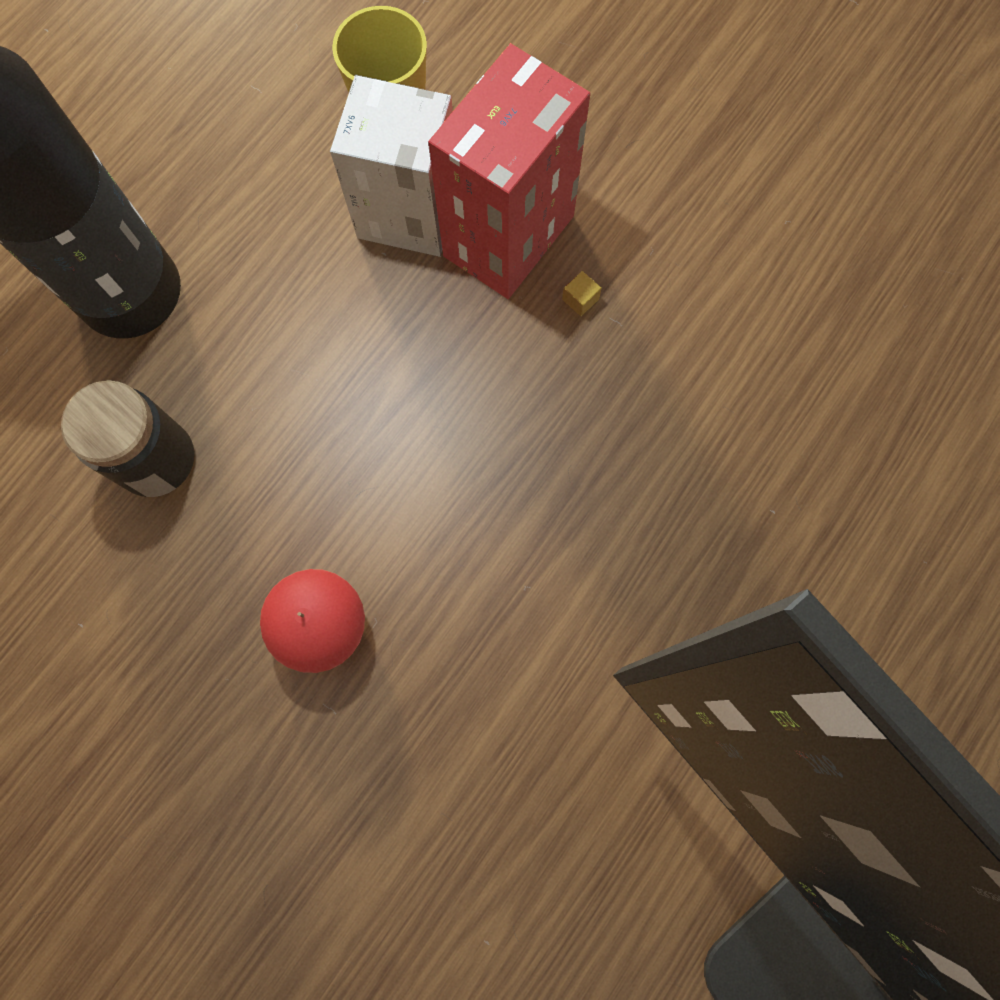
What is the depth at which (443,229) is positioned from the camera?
0.712 metres

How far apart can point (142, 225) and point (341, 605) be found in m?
0.324

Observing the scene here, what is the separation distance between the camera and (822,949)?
62.5 centimetres

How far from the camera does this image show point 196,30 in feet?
2.667

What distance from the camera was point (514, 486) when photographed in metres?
0.713

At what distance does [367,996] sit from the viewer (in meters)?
0.630

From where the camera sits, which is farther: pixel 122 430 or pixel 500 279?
pixel 500 279

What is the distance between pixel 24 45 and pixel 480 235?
478 millimetres

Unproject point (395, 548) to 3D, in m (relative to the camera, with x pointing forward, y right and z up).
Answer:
(0.703, -0.081, -0.038)

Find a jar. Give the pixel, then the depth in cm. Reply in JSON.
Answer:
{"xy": [127, 438], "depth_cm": 62.1}

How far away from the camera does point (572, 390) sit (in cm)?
73.2

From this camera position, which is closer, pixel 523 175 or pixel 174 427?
pixel 523 175

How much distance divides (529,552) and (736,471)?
0.176m

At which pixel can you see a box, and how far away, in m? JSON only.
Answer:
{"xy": [508, 169], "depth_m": 0.601}

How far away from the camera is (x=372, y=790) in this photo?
0.661m

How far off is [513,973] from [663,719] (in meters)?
0.249

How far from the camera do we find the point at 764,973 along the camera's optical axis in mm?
622

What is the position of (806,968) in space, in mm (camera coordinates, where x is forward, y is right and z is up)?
(623, 210, -321)

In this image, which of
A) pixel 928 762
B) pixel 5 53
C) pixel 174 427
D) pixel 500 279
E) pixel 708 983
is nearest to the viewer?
pixel 928 762
